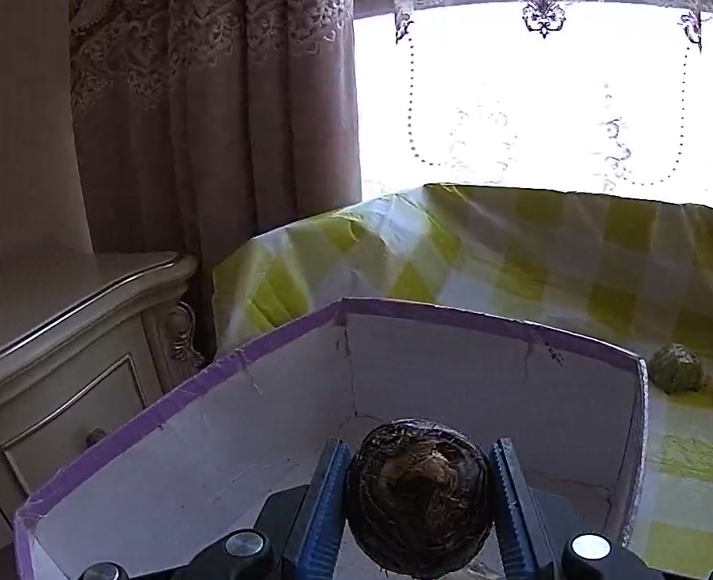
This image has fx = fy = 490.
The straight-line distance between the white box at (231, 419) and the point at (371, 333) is 133 millimetres.
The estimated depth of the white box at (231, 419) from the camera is 330 millimetres.
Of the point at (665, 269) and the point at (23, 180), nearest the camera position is the point at (665, 269).
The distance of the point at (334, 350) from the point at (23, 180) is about 774 millimetres.
